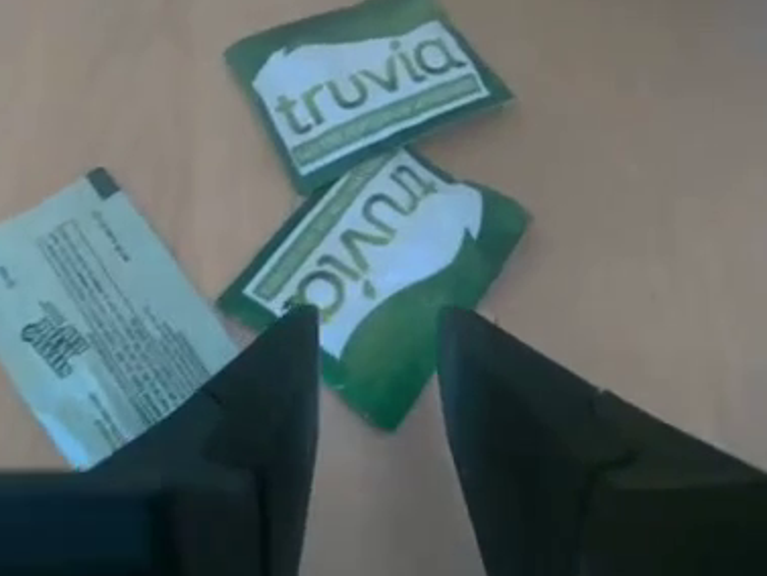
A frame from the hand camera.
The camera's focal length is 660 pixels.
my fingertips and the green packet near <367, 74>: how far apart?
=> 6.4 cm
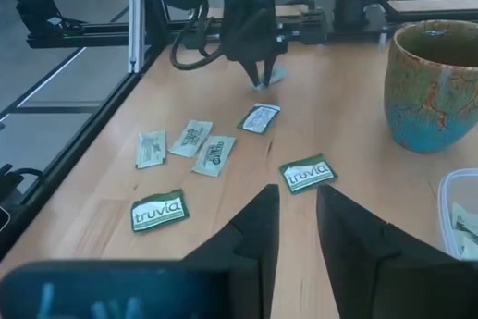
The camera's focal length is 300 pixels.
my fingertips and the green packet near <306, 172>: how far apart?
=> 20.5 cm
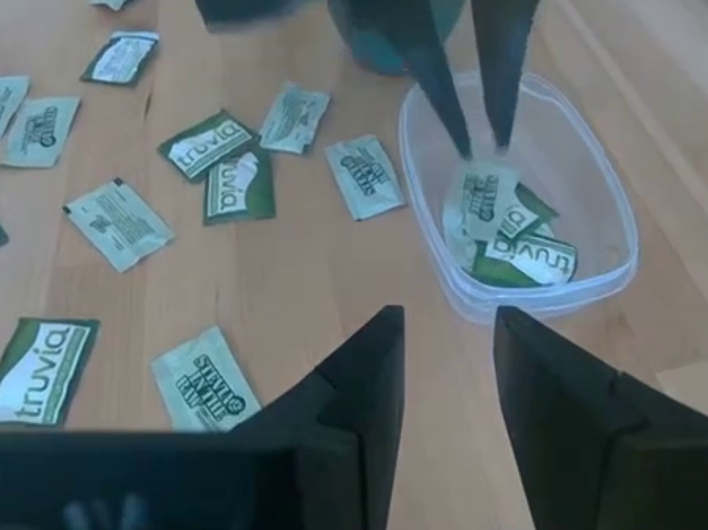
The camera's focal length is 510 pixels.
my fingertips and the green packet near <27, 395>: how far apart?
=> 21.6 cm
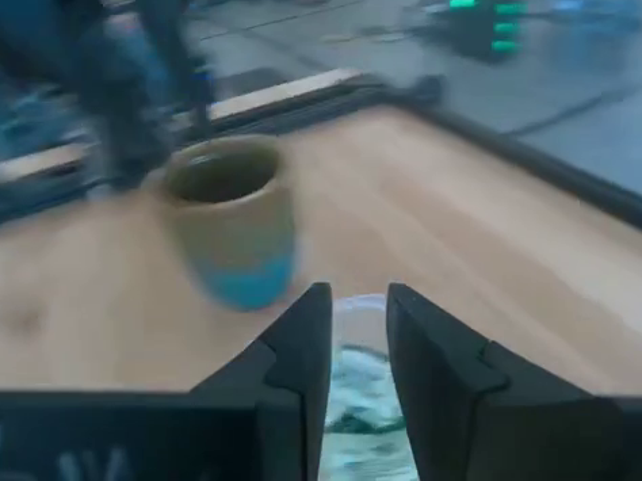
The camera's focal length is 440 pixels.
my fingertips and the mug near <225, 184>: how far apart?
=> 25.9 cm
